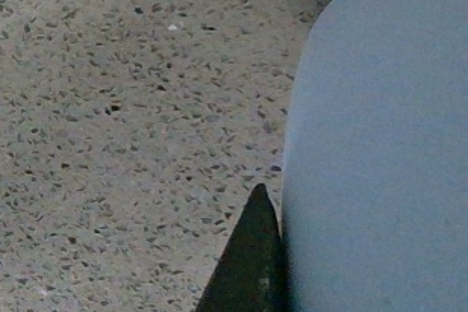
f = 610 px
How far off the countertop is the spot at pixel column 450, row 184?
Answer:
Approximately 0.100 metres
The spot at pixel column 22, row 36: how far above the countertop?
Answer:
Approximately 0.000 metres
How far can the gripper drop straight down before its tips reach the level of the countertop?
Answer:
Approximately 0.074 metres
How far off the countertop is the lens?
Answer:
Approximately 0.167 metres
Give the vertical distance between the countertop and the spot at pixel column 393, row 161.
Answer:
Approximately 0.094 metres
